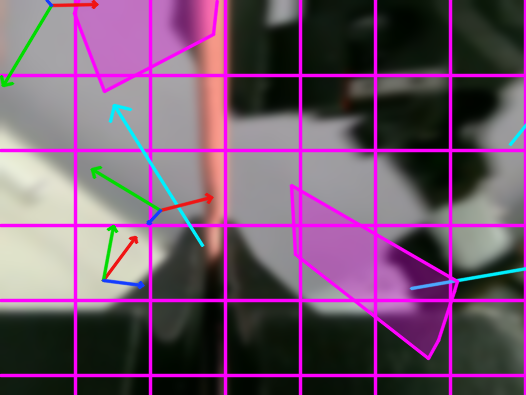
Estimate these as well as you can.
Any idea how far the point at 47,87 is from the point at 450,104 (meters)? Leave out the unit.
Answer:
0.722
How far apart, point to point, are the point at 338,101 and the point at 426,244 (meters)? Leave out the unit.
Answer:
0.365
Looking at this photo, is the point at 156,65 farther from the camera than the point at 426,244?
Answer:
Yes.
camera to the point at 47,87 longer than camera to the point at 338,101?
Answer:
Yes.
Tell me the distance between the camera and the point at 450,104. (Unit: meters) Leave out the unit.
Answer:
0.302
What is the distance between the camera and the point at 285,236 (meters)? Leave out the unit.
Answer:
0.838
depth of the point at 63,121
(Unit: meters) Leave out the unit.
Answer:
0.826
